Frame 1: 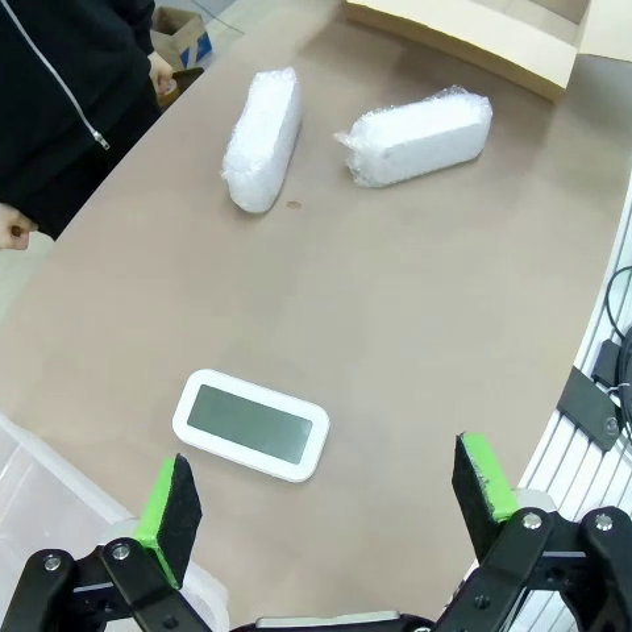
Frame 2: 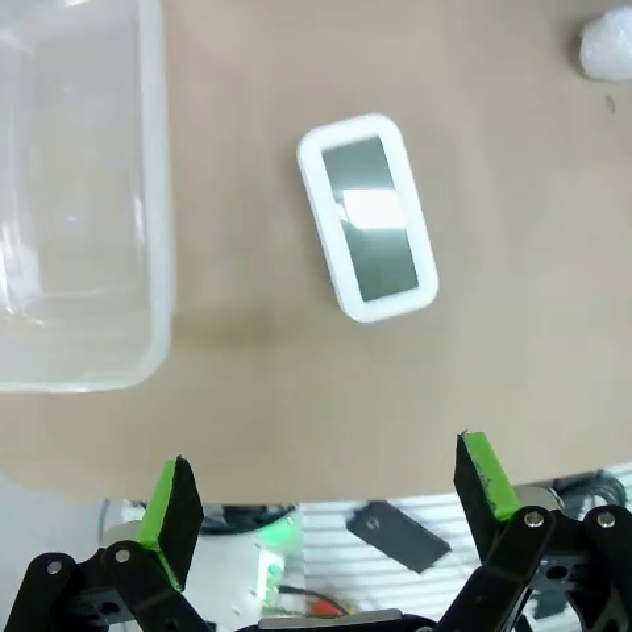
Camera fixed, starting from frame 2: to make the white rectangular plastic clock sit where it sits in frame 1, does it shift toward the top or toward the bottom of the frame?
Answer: toward the bottom
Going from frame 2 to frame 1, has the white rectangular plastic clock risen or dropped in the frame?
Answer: dropped
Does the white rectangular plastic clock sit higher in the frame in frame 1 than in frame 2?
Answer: no
